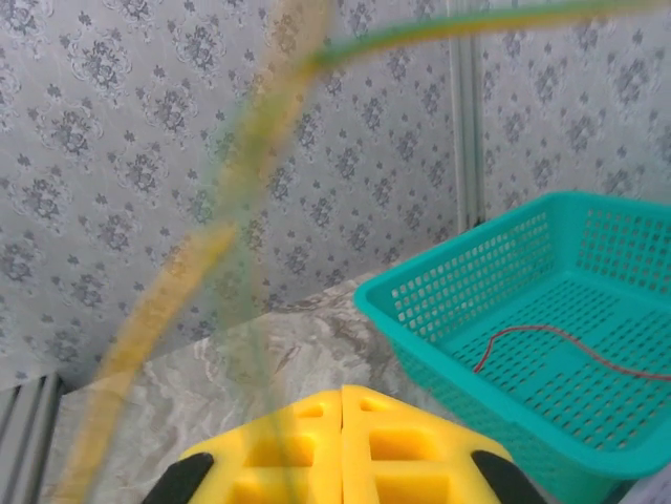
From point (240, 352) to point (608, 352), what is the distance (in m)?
0.412

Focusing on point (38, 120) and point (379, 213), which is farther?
point (379, 213)

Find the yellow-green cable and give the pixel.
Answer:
(224, 240)

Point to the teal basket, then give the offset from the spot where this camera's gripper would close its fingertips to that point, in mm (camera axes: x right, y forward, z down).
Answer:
[451,305], offset (127, 366, 23)

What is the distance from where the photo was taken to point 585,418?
0.344 metres

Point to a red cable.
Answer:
[535, 328]

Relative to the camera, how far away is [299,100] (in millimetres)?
584

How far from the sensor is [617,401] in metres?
0.353

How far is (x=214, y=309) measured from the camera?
630 mm

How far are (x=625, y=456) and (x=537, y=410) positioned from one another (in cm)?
15.8

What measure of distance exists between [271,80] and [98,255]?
0.328 metres

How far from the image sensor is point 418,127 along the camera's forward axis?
0.688 metres

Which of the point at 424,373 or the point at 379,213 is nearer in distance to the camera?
the point at 424,373

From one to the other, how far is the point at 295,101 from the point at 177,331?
38.1cm

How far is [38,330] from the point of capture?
20.80 inches

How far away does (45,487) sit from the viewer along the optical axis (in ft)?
1.264

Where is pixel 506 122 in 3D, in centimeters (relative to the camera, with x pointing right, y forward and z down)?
(27.5, 66.0, -21.1)

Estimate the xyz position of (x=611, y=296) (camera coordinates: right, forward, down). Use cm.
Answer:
(32.7, 48.3, 5.3)

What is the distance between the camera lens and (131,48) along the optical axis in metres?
0.477

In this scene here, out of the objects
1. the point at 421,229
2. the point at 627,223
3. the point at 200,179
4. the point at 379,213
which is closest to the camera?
the point at 627,223
